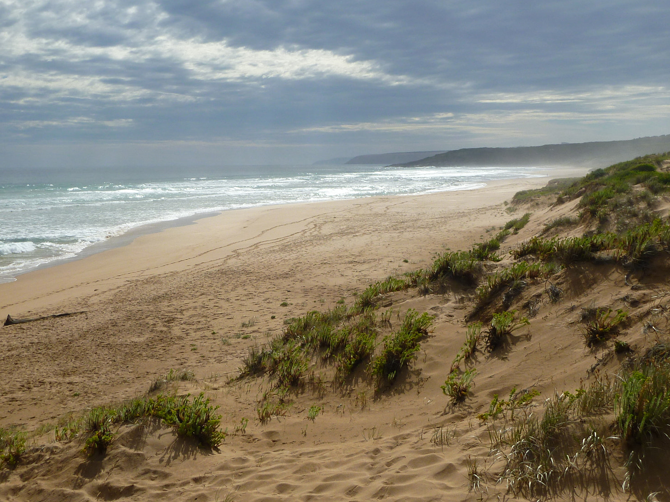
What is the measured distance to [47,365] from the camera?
7.24m

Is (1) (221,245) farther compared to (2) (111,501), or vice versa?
(1) (221,245)

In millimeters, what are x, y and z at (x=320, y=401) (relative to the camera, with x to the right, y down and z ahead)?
(-181, 1767, 5532)

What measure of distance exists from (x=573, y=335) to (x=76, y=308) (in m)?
9.59

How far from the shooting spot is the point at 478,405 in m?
4.61

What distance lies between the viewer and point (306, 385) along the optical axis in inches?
232

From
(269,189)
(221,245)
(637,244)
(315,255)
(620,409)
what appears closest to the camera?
(620,409)

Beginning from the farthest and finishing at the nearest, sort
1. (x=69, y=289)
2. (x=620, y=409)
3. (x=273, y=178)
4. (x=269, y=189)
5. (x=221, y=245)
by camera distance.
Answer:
(x=273, y=178)
(x=269, y=189)
(x=221, y=245)
(x=69, y=289)
(x=620, y=409)

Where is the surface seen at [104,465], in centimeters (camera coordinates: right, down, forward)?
(-208, 193, 413)

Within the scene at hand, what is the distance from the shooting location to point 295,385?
19.4 ft

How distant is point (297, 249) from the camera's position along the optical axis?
15.3m

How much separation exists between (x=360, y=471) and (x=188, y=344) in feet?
15.7

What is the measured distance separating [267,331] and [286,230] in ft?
39.8

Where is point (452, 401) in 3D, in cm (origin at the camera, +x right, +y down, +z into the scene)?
(117, 151, 478)

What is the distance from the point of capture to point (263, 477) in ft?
13.1

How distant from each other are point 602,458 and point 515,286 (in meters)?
3.60

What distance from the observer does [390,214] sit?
73.8 feet

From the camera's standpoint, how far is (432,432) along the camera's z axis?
427 centimetres

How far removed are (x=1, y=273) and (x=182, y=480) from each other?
13.1 metres

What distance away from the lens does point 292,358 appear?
250 inches

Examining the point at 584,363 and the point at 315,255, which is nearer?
the point at 584,363

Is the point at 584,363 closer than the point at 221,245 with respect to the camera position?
Yes

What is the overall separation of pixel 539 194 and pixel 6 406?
21.4 metres
